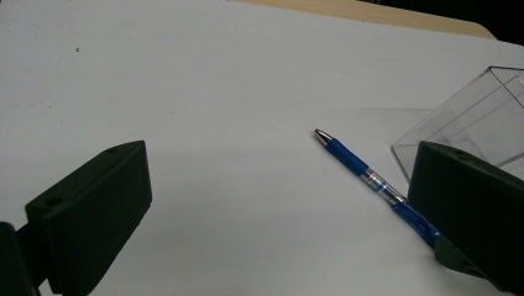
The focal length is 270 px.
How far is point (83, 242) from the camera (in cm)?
6.1
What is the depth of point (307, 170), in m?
0.22
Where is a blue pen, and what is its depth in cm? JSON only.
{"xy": [341, 152], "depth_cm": 23.1}
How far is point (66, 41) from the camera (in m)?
0.22
